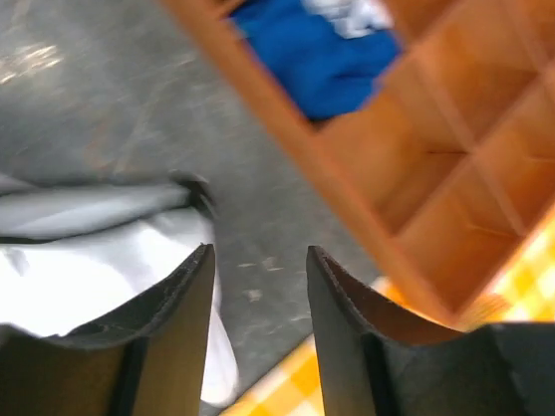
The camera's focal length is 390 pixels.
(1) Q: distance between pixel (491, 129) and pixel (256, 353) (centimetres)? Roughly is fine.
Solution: ~23 cm
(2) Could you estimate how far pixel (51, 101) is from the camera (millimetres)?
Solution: It's 208 mm away.
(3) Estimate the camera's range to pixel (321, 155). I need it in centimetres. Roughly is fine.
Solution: Estimated at 22 cm.
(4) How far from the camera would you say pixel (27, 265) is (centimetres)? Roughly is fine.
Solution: About 21 cm.
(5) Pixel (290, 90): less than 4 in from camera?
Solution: No.
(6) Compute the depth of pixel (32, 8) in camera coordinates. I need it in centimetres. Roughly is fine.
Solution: The camera is 20 cm from pixel (32, 8).
